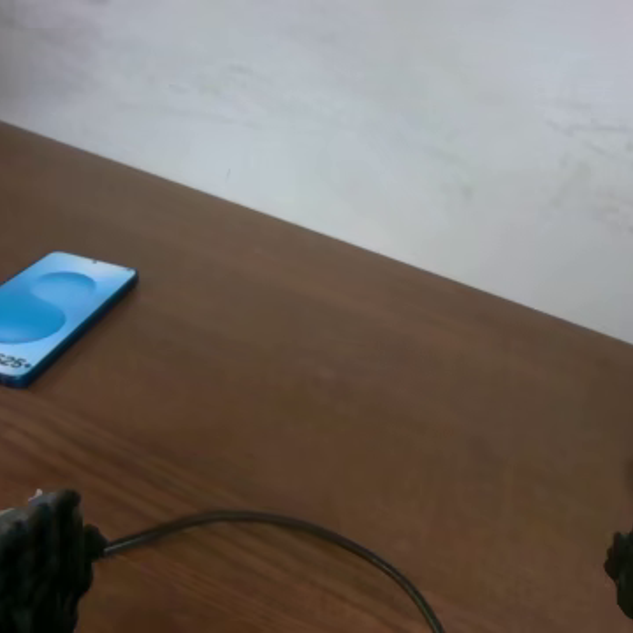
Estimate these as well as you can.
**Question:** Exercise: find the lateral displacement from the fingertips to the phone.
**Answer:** left by 22.9 cm

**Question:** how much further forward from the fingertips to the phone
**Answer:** ~24.6 cm

